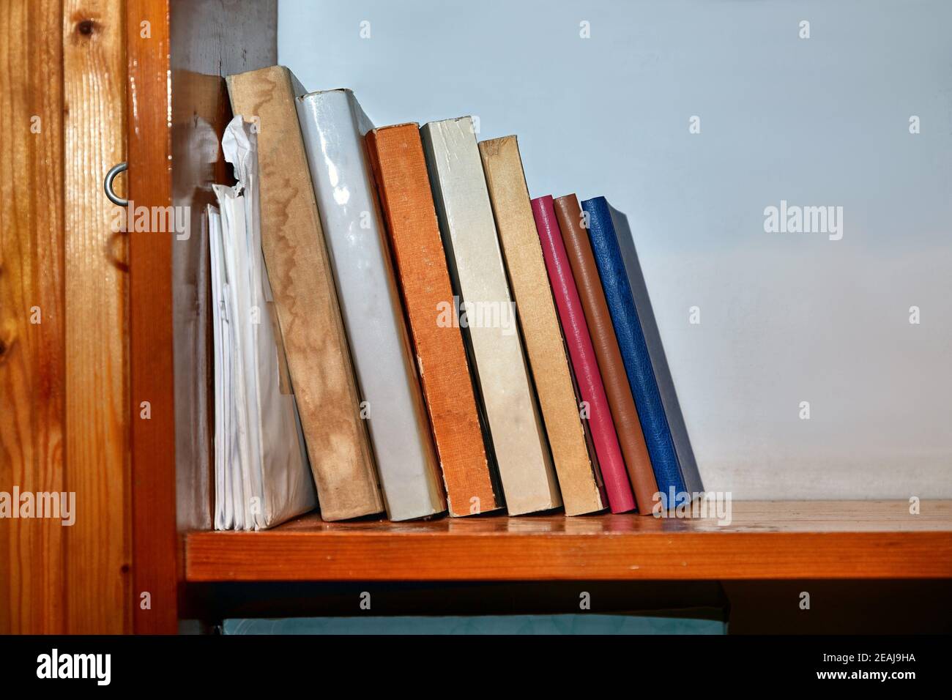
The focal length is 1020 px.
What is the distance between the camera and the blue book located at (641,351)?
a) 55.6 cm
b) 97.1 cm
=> a) 55.6 cm
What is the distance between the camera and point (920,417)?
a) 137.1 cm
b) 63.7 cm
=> b) 63.7 cm
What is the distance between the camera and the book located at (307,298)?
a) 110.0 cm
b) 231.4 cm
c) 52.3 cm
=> c) 52.3 cm
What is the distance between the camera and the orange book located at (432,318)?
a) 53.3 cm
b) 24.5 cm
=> a) 53.3 cm
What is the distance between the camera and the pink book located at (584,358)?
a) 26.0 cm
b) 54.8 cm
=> b) 54.8 cm
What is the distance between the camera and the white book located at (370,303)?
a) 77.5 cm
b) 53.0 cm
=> b) 53.0 cm
